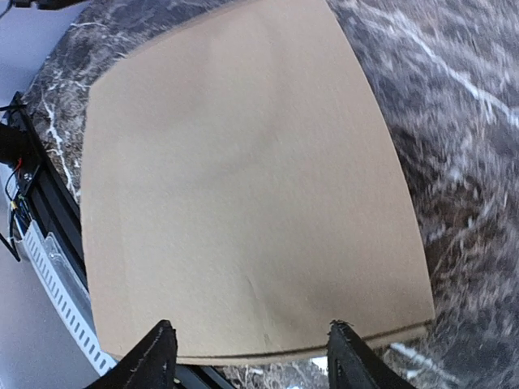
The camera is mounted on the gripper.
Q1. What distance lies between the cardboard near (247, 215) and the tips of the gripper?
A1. Around 7.5 cm, I'd say.

